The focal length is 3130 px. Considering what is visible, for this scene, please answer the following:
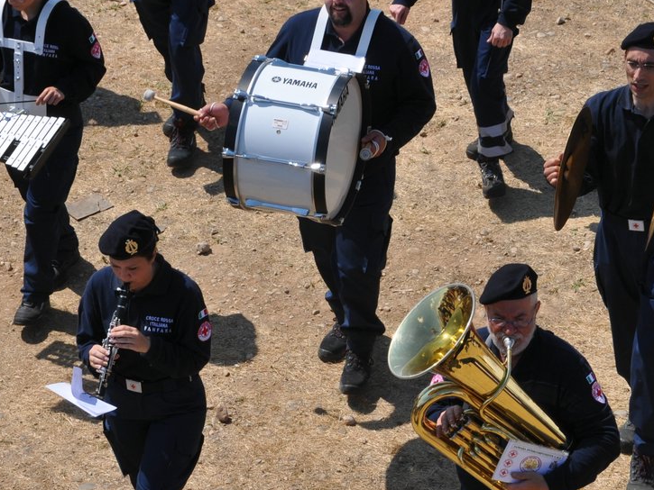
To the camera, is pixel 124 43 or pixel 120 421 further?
pixel 124 43

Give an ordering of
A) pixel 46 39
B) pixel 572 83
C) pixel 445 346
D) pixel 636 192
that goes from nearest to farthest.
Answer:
pixel 445 346 → pixel 636 192 → pixel 46 39 → pixel 572 83

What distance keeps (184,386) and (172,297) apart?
500mm

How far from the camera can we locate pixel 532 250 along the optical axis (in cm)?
2116

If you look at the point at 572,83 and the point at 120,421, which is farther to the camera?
the point at 572,83

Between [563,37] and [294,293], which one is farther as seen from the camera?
[563,37]

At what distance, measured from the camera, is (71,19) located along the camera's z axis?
1971 cm

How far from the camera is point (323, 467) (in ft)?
59.2

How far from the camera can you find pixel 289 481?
58.6 ft

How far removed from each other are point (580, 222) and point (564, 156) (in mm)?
5162

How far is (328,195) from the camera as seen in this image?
1753 centimetres

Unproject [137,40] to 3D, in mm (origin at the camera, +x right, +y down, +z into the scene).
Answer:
(-1578, -1709, 26051)

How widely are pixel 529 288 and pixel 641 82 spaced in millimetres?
2900

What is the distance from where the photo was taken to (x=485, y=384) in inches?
521

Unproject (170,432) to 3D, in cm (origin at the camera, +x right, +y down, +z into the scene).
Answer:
(-77, 93, 1551)

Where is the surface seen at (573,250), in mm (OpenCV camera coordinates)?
(1664, 40, 21143)

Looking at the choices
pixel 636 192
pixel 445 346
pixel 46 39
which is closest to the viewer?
pixel 445 346

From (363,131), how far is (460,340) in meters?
4.83

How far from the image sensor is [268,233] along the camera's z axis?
21.9 meters

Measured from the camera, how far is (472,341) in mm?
13214

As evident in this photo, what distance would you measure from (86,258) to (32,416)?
9.48 feet

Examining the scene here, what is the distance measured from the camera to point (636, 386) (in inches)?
664

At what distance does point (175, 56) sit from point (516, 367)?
9267 millimetres
